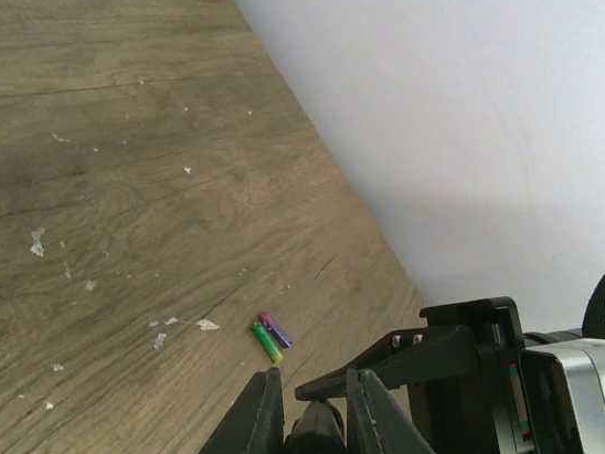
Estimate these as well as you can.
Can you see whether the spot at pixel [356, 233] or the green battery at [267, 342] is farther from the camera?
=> The spot at pixel [356, 233]
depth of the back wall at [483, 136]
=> 66.5 cm
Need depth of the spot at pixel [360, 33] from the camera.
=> 69.3 cm
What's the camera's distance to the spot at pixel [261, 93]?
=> 63.5 cm
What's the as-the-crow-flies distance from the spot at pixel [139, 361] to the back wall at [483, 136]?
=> 58.0 cm
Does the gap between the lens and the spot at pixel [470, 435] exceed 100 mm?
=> Yes
